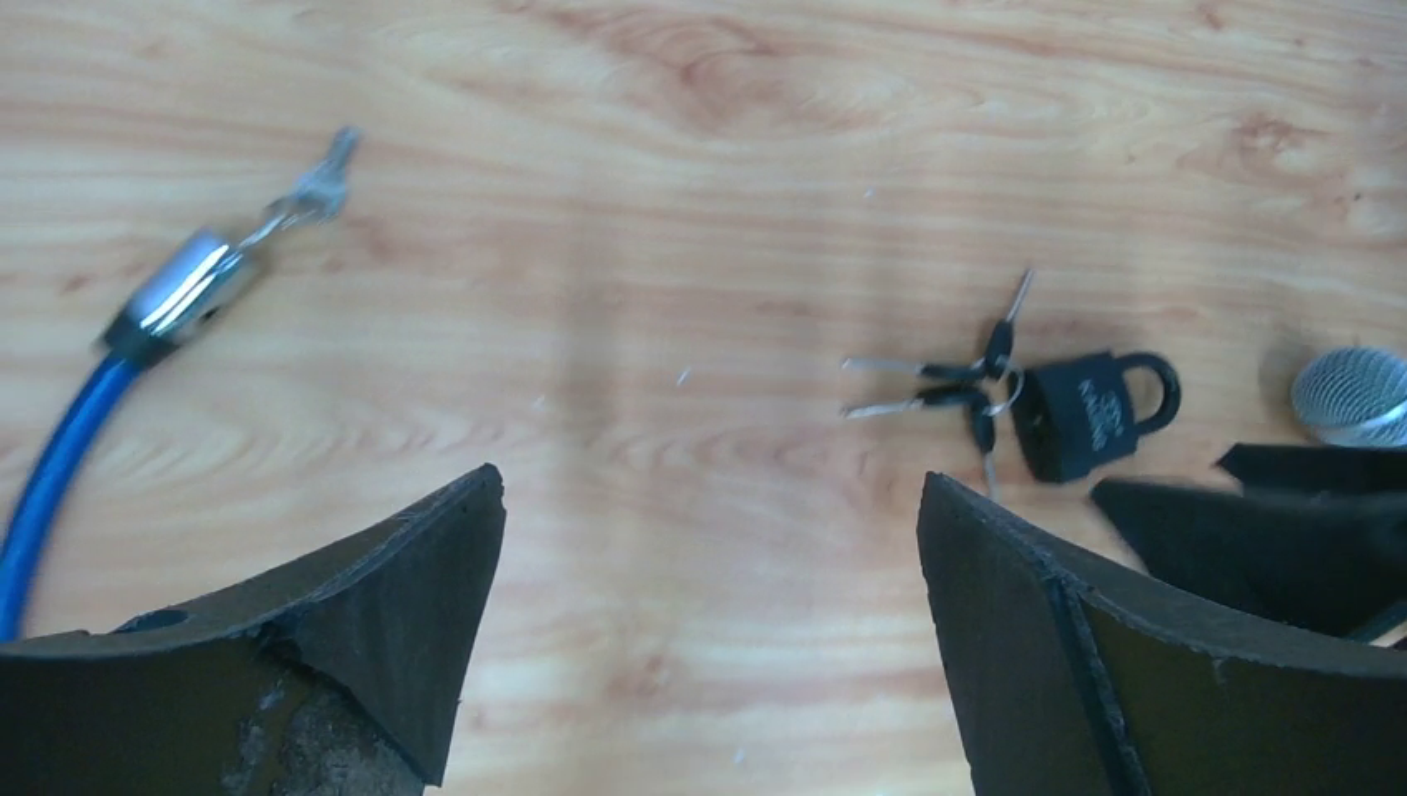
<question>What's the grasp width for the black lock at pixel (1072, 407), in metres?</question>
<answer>It measures about 0.050 metres.</answer>
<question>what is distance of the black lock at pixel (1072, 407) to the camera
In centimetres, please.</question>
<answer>I'd say 32.7 centimetres.</answer>
